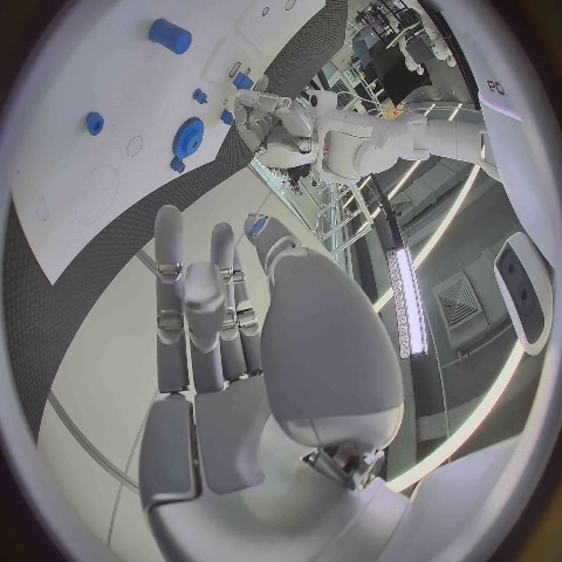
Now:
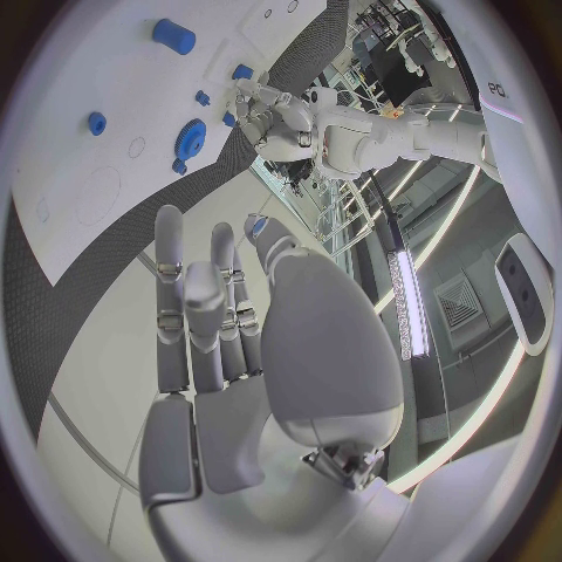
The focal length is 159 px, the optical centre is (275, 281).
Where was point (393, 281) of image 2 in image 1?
[392, 279]
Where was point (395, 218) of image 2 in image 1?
[394, 216]
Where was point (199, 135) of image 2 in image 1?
[197, 133]
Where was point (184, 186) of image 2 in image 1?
[183, 184]
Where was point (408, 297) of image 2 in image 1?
[406, 295]
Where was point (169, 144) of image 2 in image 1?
[167, 142]
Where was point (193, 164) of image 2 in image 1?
[192, 162]
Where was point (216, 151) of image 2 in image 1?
[214, 149]
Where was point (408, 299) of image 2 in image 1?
[406, 297]
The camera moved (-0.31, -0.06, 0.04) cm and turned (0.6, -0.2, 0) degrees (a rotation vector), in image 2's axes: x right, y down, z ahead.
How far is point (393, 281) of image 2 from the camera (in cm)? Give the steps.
Match in image 1: (392, 279)
Lens distortion: too large to triangulate
Depth ≈ 55.3 cm
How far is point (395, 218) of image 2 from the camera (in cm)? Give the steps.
Match in image 1: (394, 216)
Lens distortion: too large to triangulate
Depth ≈ 60.7 cm
